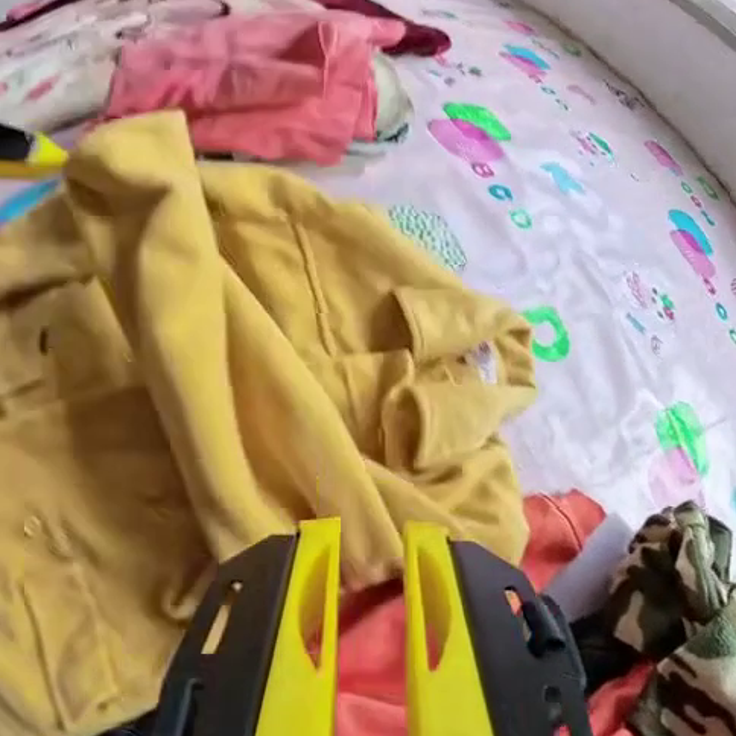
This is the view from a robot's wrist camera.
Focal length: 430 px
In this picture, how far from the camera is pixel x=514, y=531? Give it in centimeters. 41.6 cm, roughly.
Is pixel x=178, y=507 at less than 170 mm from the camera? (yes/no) no
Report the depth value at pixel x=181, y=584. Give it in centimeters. Approximately 34.5 cm.
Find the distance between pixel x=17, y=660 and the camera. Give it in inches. Roughly 10.5 in.
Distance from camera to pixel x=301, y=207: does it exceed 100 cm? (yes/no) no
